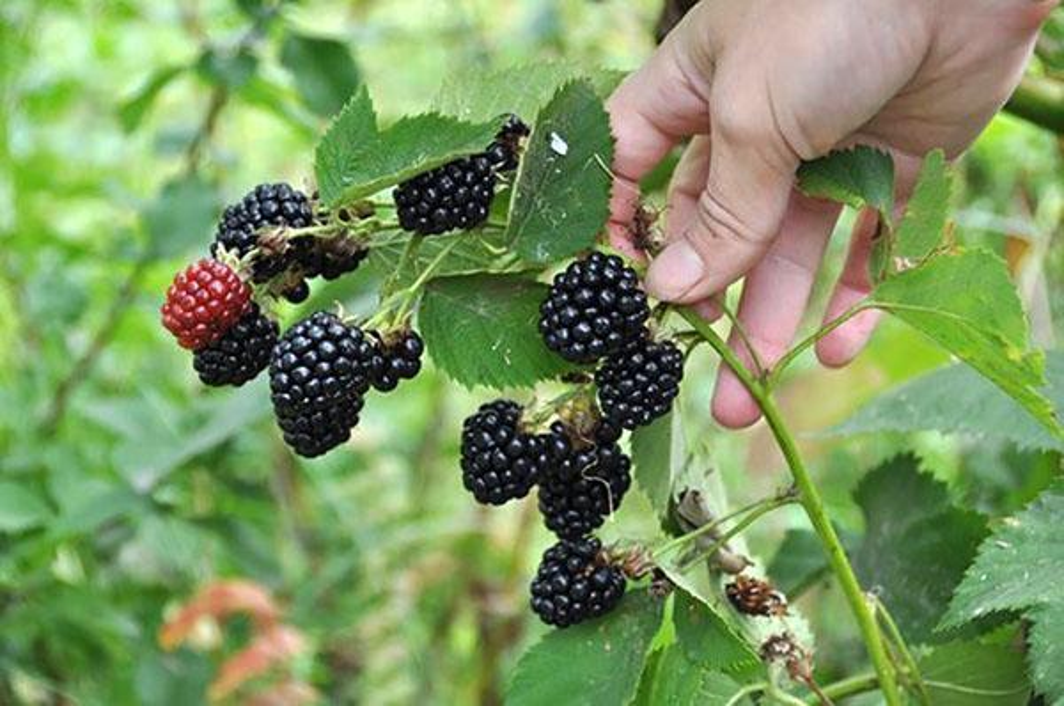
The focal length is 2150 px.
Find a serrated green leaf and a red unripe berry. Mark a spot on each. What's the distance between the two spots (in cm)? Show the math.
Serrated green leaf: at (972, 321), depth ≈ 42.7 cm
Red unripe berry: at (204, 304), depth ≈ 44.5 cm
Gap in the image plane ≈ 15.5 cm
Depth gap = 44.5 - 42.7 = 1.8 cm
Total distance = sqrt(gap in the image plane^2 + depth gap^2) = sqrt(15.5^2 + 1.8^2) = 15.6 cm
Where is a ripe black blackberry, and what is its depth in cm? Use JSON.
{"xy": [320, 382], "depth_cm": 43.1}
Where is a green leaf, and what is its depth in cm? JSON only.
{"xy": [515, 89], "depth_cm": 48.0}
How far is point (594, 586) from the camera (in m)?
0.46
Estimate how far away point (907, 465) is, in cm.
57.1
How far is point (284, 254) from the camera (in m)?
0.45
